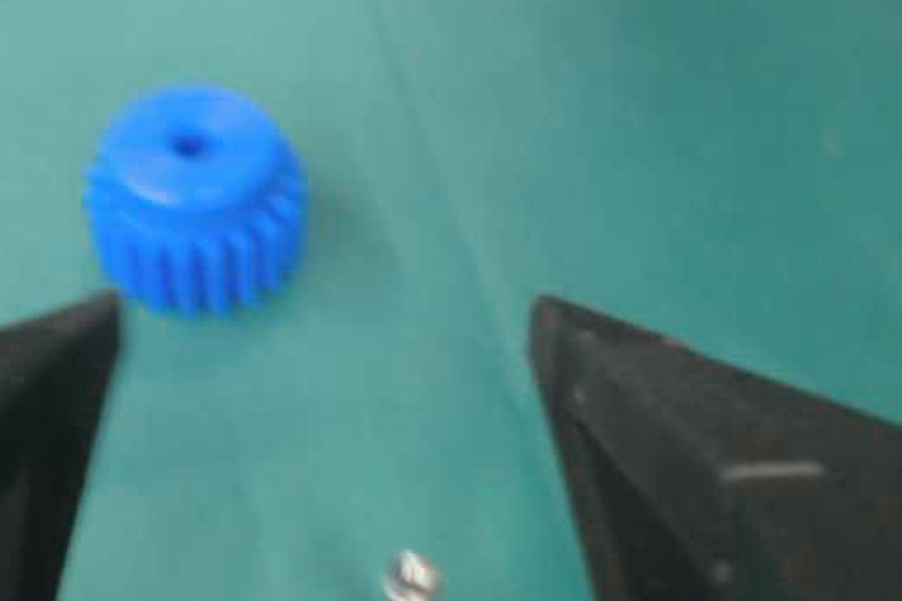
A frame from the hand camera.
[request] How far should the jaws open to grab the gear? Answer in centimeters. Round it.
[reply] 7 cm
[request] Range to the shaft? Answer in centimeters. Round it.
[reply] 26 cm
